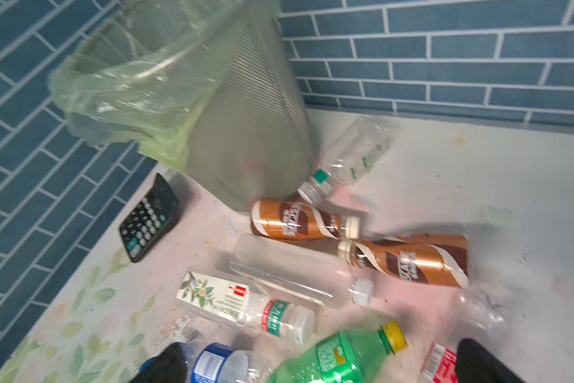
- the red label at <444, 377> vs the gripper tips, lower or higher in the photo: lower
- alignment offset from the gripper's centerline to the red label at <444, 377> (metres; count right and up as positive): [0.122, -0.169]
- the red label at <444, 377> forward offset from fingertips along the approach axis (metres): 0.097
